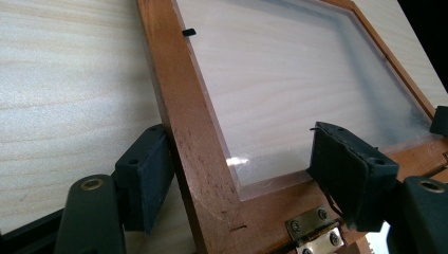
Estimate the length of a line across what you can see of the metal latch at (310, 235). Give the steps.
Physical span ≈ 1.8 cm
Edge pixels: (295, 242), (339, 223)
Apparent span = √((339 − 295)² + (242 − 223)²) = 48 px
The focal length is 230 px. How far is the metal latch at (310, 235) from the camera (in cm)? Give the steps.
Distance from the camera = focal length × physical span / apparent span = 230 × 1.8 / 48 = 8.6 cm
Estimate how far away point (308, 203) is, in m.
0.084
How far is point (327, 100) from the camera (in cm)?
21.0
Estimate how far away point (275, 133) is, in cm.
16.2
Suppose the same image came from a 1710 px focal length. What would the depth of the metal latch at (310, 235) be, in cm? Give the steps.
Distance from the camera = focal length × physical span / apparent span = 1710 × 1.8 / 48 = 64.1 cm
